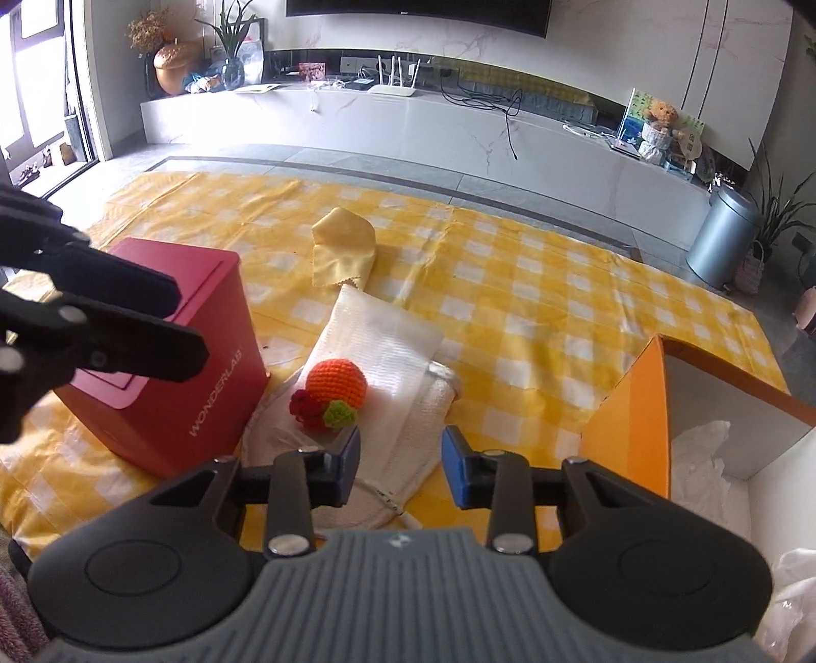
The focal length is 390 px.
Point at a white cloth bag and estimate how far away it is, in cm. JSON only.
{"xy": [388, 342], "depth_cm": 28.6}
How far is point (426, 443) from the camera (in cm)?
24.9
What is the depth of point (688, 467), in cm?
17.5
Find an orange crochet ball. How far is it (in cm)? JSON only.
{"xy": [337, 385], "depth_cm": 23.6}
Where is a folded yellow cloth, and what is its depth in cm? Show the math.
Location: (345, 250)
Edge pixels: (312, 249), (376, 249)
Size in pixels = 376 - 312 = 64 px
Physical size ≈ 6.5 cm
Distance from the camera = focal length × physical size / size in pixels = 390 × 6.5 / 64 = 39.6 cm
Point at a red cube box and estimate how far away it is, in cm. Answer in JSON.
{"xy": [204, 395], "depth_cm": 19.3}
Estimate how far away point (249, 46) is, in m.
1.448
